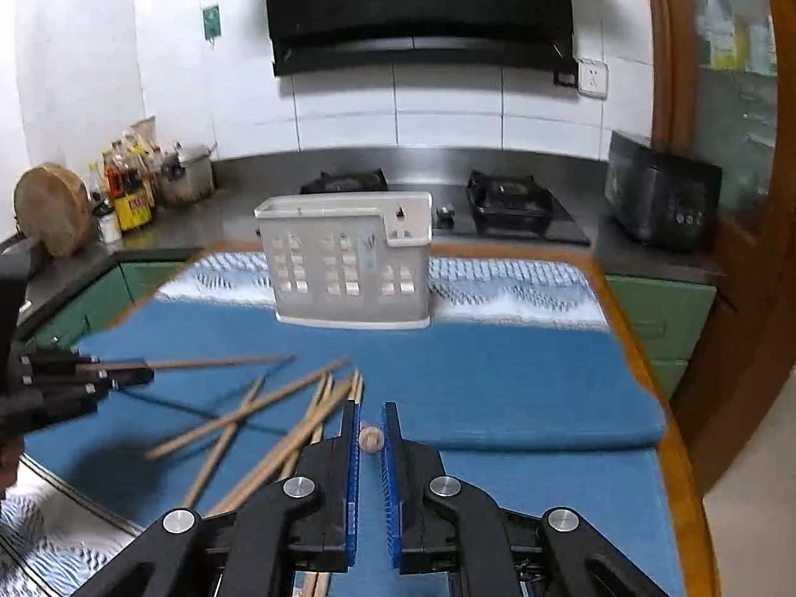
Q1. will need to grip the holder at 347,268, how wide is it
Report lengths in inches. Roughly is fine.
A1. 7 inches.

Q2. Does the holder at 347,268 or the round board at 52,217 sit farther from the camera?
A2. The round board.

